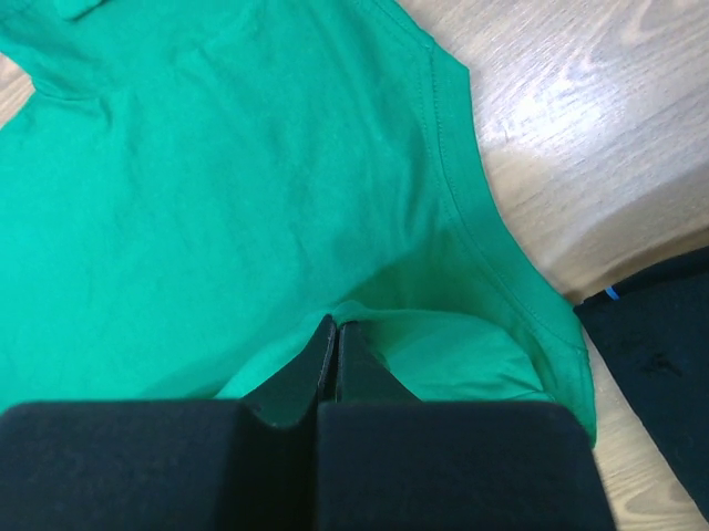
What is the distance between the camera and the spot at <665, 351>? 6.4 inches
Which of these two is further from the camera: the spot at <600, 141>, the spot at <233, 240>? the spot at <233, 240>
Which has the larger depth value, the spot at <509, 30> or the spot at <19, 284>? the spot at <19, 284>
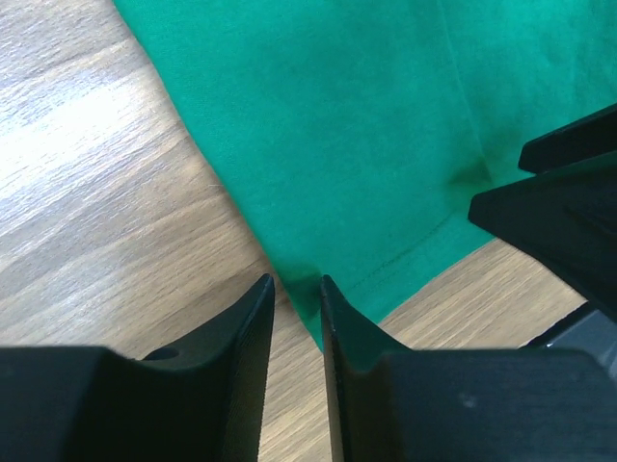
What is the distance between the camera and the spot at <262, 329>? 4.3 inches
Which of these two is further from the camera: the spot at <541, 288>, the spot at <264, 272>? the spot at <541, 288>
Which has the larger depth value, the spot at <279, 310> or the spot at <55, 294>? the spot at <279, 310>
